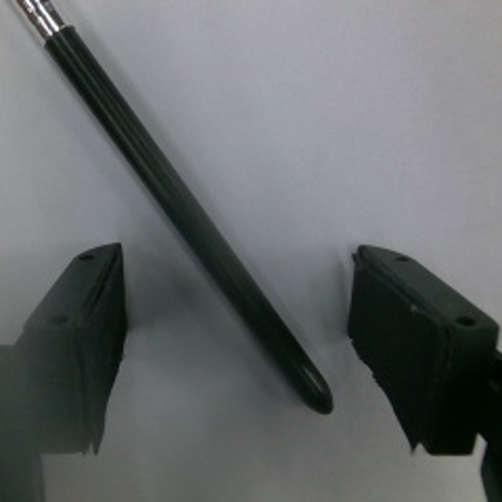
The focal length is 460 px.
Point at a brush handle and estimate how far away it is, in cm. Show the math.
Location: (63, 44)
Edges: (55, 31), (327, 410)
Apparent size = √((327 - 55)² + (410 - 31)²) = 467 px
Physical size ≈ 10.5 cm
Distance = focal length × physical size / apparent size = 460 × 10.5 / 467 = 10.3 cm
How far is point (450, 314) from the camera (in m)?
0.065
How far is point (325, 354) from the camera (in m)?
0.110
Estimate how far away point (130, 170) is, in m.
0.103
